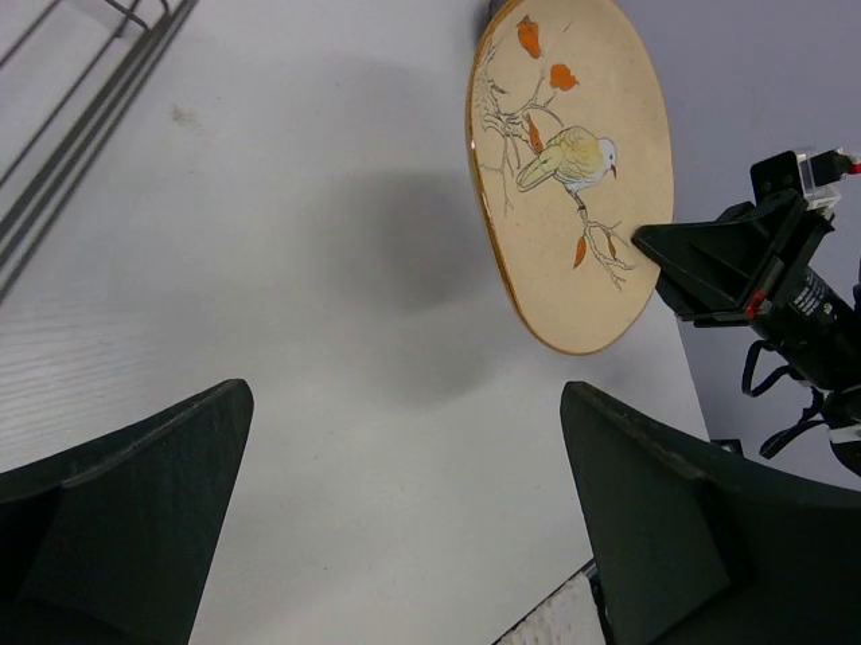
- How far forward along the gripper's pointing direction does the dish rack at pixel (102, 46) sit relative to the gripper's fingertips?
A: 225.7 cm
B: 25.7 cm
C: 53.0 cm
D: 109.4 cm
- B
- For the dish rack, what's the left/right correction for the gripper?
A: 19.5 cm left
B: 19.5 cm right
- A
